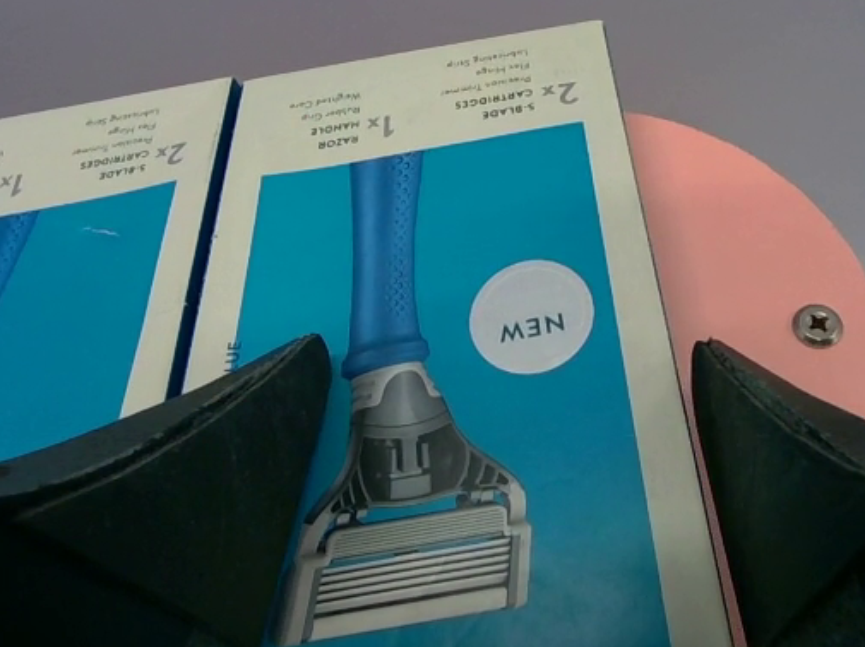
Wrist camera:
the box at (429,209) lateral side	left
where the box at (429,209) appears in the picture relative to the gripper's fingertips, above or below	above
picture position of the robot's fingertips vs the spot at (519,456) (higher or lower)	higher
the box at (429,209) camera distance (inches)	6.7
